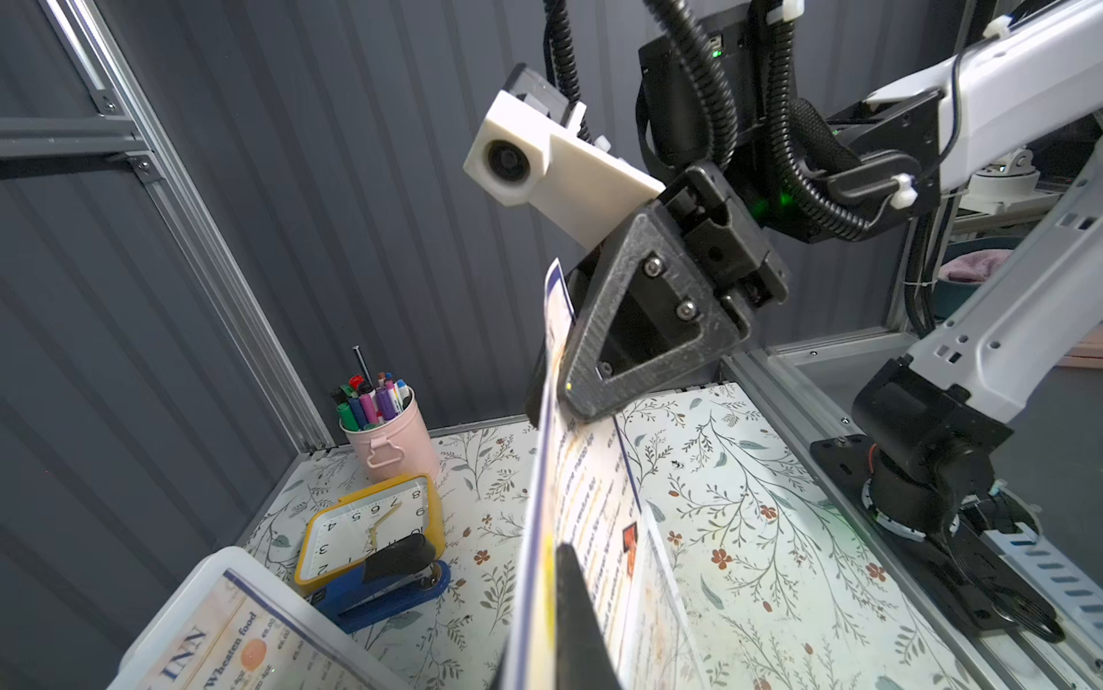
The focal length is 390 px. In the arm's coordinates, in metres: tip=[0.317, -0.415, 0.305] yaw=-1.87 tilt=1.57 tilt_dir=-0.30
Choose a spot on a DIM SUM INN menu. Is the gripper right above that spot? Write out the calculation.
DIM SUM INN menu: at (583, 506)
Where the gripper would land: (551, 562)
Gap right in the picture ≈ 0.009 m
Gap up in the picture ≈ 0.019 m
Picture right, in the arm's axes = (cos(yaw), sin(yaw)) = (cos(-1.87), sin(-1.87)) = (-0.295, -0.956)
Picture up, in the arm's axes = (-sin(yaw), cos(yaw)) = (0.956, -0.295)
Move = gap right * picture right + gap up * picture up = 0.009 * (-0.295, -0.956) + 0.019 * (0.956, -0.295) = (0.016, -0.014) m
New position = tip + move = (0.317, -0.415) + (0.016, -0.014) = (0.333, -0.429) m
Length of the move = sqrt(0.016^2 + (-0.014)^2) = 0.021 m
Lined up (within 0.02 m)? 0.021 >= 0.02, so no
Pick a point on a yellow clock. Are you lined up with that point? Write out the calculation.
Yellow clock: at (388, 511)
Where the gripper would land: (551, 562)
Gap right in the picture ≈ -0.244 m
Gap up in the picture ≈ 0.263 m
Picture right, in the arm's axes = (cos(yaw), sin(yaw)) = (cos(-1.87), sin(-1.87)) = (-0.295, -0.956)
Picture up, in the arm's axes = (-sin(yaw), cos(yaw)) = (0.956, -0.295)
Move = gap right * picture right + gap up * picture up = -0.244 * (-0.295, -0.956) + 0.263 * (0.956, -0.295) = (0.323, 0.156) m
New position = tip + move = (0.317, -0.415) + (0.323, 0.156) = (0.640, -0.259) m
Length of the move = sqrt(0.323^2 + 0.156^2) = 0.359 m
Lined up (within 0.02 m)? 0.359 >= 0.02, so no
